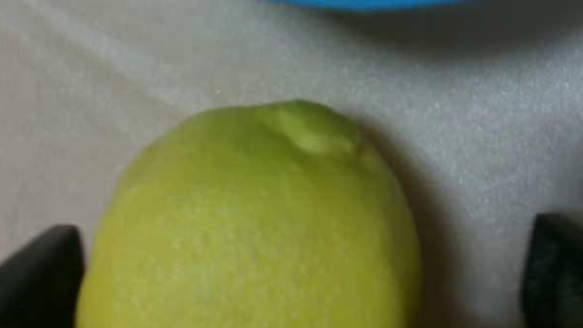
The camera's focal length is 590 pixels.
Operator: How far apart are the fingertips and the fruit seen at (x=257, y=238)? Tell me briefly.
Robot: The gap between the jaw tips and the fruit seen at (x=257, y=238) is about 4.3 cm.
